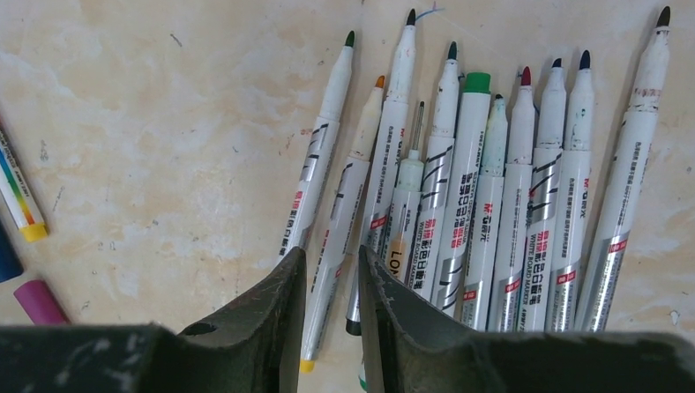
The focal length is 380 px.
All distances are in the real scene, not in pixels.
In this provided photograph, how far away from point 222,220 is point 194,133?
0.04 m

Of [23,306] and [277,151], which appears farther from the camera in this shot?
[23,306]

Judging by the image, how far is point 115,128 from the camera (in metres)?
0.18

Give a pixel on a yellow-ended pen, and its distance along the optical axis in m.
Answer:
(344, 217), 0.159 m

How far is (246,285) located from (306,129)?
0.08 meters

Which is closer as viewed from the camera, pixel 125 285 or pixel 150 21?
pixel 150 21

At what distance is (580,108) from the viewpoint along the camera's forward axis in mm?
139

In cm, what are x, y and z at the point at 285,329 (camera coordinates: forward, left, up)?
(9.0, 1.5, -3.2)

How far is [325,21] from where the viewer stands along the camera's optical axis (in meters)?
0.16

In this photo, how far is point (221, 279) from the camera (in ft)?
0.59

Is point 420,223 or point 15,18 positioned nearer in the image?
point 420,223

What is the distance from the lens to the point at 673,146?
14.3cm

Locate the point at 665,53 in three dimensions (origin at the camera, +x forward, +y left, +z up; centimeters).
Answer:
(13.4, -11.2, 5.0)

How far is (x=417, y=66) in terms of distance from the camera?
15.4 centimetres

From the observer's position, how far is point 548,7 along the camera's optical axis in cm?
14.3

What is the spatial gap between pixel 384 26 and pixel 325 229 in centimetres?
8.8

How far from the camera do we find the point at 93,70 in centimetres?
17.6

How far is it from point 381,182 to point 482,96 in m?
0.05

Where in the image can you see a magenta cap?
[40,302]
